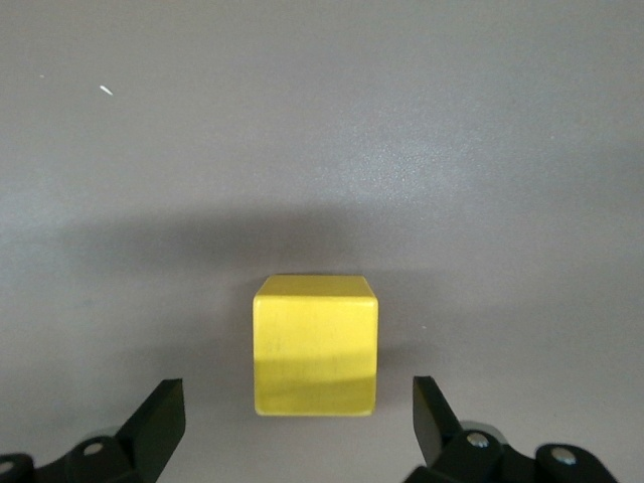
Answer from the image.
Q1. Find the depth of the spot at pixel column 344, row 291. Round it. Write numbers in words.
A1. seven inches

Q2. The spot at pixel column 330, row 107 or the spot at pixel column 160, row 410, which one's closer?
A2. the spot at pixel column 160, row 410

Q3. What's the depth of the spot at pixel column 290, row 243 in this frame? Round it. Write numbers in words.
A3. eight inches

